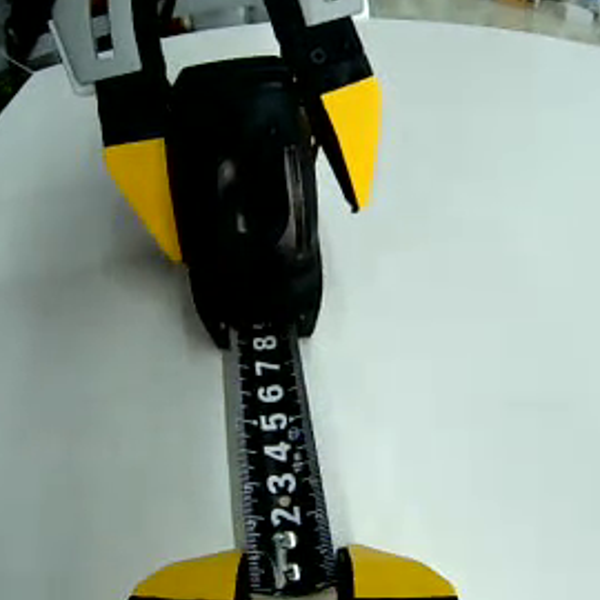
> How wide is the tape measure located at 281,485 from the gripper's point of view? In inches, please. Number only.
0.9
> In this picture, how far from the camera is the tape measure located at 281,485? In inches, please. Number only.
5.0
